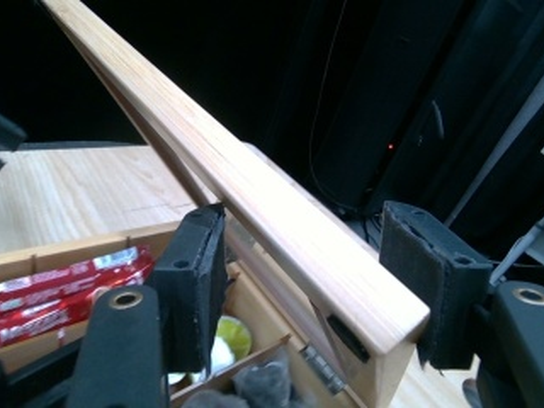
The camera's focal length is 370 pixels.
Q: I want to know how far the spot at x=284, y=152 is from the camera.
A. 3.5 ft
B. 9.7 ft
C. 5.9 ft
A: C
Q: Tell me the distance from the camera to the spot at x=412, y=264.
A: 0.3 ft
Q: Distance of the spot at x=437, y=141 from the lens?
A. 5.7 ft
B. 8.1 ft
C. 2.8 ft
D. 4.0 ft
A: A
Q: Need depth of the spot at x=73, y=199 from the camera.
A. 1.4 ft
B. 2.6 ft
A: A
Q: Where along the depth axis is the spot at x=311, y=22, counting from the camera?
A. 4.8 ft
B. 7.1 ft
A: A
